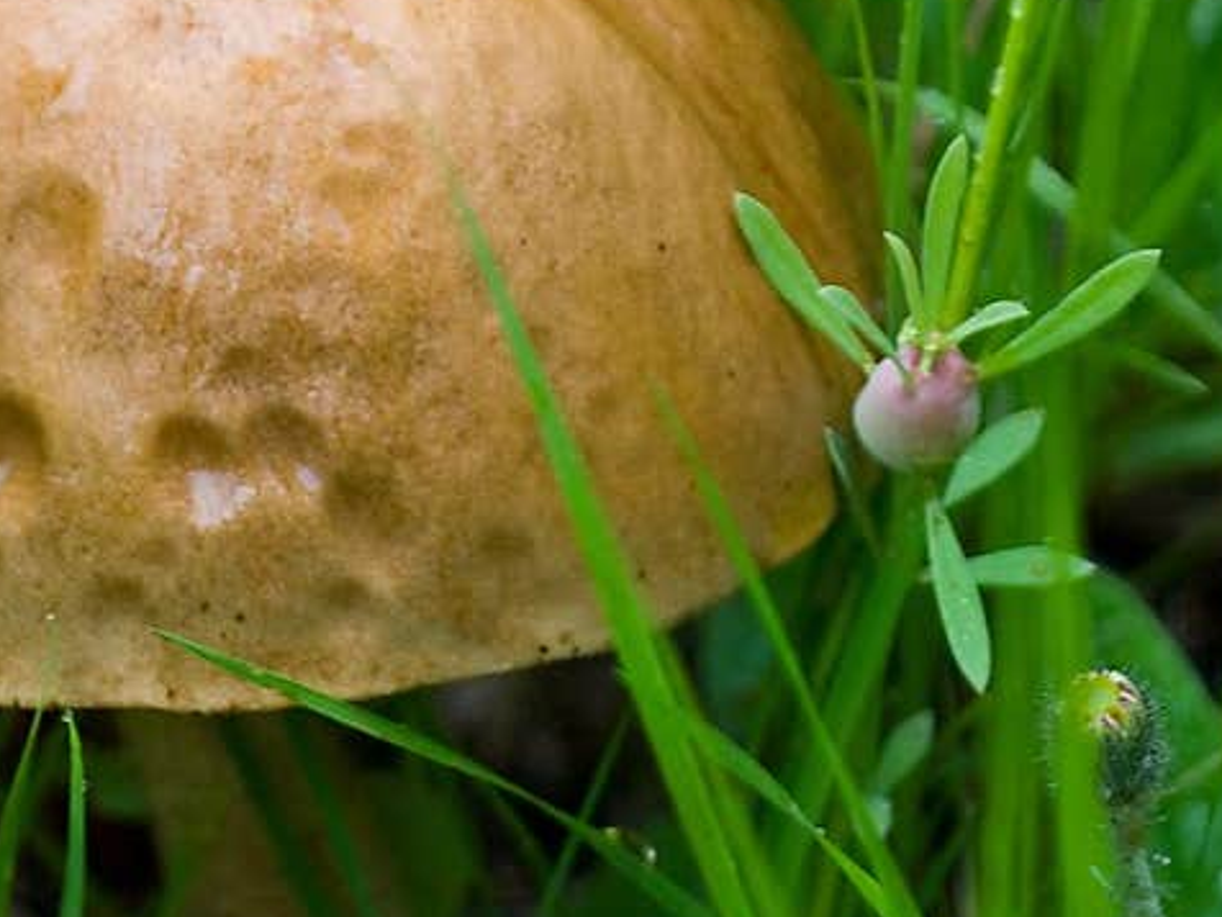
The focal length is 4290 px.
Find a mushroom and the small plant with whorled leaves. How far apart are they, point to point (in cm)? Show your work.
Mushroom: pixel (252, 312), depth ≈ 26.3 cm
Small plant with whorled leaves: pixel (948, 389), depth ≈ 26.7 cm
Offset across the image ≈ 4.3 cm
Depth offset = 26.7 - 26.3 = 0.4 cm
Total distance = sqrt(offset across the image^2 + depth offset^2) = sqrt(4.3^2 + 0.4^2) = 4.3 cm
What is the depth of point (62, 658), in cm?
26.5
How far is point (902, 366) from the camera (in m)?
0.27
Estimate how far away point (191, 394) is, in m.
0.26
